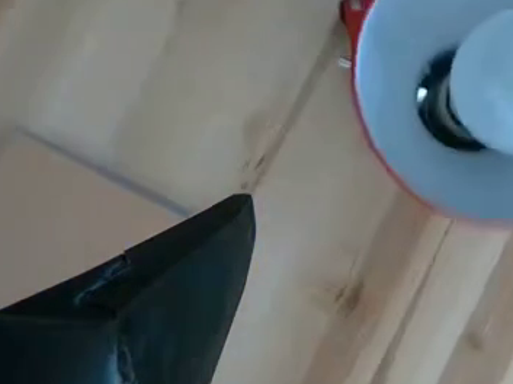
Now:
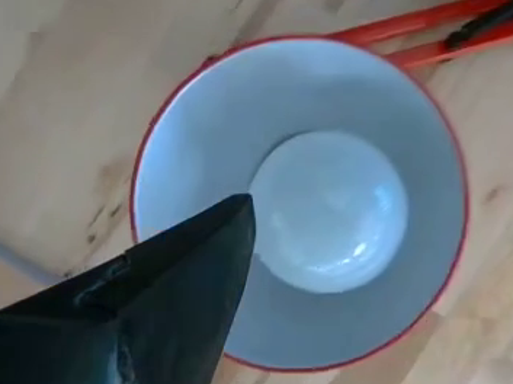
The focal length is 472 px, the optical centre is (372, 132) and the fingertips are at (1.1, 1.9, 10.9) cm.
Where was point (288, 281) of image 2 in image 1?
[491, 145]
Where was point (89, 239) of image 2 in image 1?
[242, 186]
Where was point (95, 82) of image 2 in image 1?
[234, 39]
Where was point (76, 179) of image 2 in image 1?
[223, 133]
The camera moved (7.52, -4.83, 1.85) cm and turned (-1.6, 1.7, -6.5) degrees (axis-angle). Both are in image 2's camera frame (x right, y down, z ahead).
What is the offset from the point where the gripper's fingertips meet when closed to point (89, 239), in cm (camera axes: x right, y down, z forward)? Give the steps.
In image 1: (242, 186)
Lens distortion: small
With the camera's turn undone = (242, 186) rotated by (1.6, -1.7, 6.5) degrees = (223, 157)
Parallax in x = 223 − 89 = 134 px
Pixels from centre = 223 − 372 = -149 px
Depth = (focal length × move right − pixels from centre × move ahead) / parallax = (472 × 7.52 − (-149) × 1.85) / 134 = (3549.44 − (-275.65)) / 134 = 3825.09 / 134 = 28.5 cm
Right of the camera ≈ -17.2 cm
Down from the camera ≈ 6.5 cm
Offset = (right, down, depth) − fingertips = (-17.2, 6.5, 28.5) − (1.1, 1.9, 10.9) = (-18.3, 4.6, 17.6) cm
Between the fingers? no
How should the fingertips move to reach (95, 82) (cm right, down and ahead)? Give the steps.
In image 1: (234, 39)
Lens distortion: small
With the camera's turn undone = (234, 39) rotated by (1.6, -1.7, 6.5) degrees = (230, 8)
Parallax in x = 230 − 95 = 135 px
Pixels from centre = 230 − 372 = -142 px
Depth = (focal length × move right − pixels from centre × move ahead) / parallax = (472 × 7.52 − (-142) × 1.85) / 135 = (3549.44 − (-262.7)) / 135 = 3812.14 / 135 = 28.2 cm
Right of the camera ≈ -16.7 cm
Down from the camera ≈ -3.0 cm
Offset = (right, down, depth) − fingertips = (-16.7, -3.0, 28.2) − (1.1, 1.9, 10.9) = (-17.8, -4.9, 17.3) cm
Between the fingers? no
